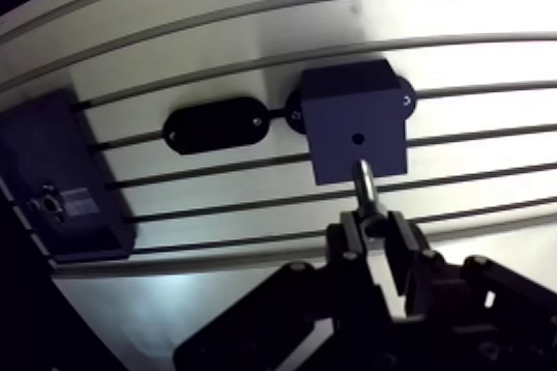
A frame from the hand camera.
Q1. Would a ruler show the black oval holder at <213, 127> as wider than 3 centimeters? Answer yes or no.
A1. yes

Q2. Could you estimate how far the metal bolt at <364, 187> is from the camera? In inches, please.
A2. 7.4 inches

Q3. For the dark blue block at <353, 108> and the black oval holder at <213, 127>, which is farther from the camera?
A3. the black oval holder

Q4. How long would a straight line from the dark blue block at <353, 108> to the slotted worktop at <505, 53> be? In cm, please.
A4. 16.8 centimeters

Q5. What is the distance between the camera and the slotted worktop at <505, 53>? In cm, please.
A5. 31.4 centimeters

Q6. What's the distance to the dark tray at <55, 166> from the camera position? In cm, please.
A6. 38.8 centimeters

